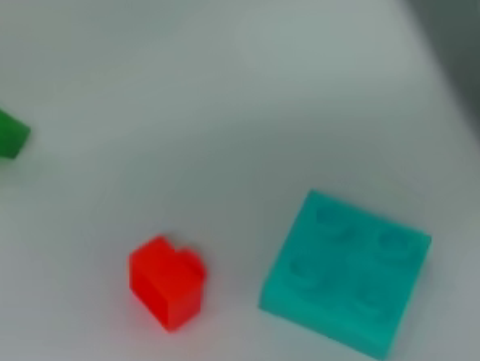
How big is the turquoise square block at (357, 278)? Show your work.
True size ≈ 3.1 cm
Edge pixels: (282, 249), (410, 299)
Apparent size = √((410 − 282)² + (299 − 249)²) = 137 px
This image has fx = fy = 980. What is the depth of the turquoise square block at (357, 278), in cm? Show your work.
Depth = focal length × true size / apparent size = 980 × 3.1 / 137 = 22.2 cm
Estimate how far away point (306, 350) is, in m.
0.23
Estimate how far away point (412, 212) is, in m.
0.25
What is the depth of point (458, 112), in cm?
26.7
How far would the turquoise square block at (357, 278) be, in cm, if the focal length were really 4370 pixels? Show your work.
Depth = focal length × true size / apparent size = 4370 × 3.1 / 137 = 98.9 cm
